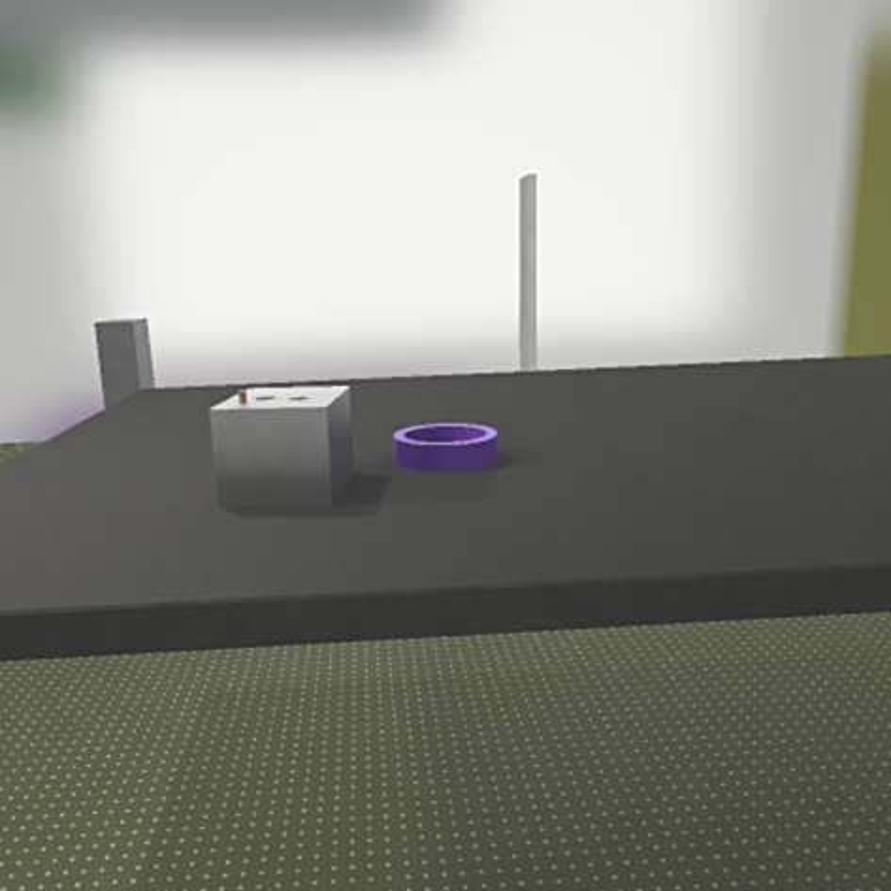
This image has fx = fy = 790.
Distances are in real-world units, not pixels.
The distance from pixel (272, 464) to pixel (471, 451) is 18.2cm.
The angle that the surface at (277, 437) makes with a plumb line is 0°.
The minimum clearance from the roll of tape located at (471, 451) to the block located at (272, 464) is 4.3cm.
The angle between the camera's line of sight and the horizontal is 13°.
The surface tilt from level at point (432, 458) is 90°.
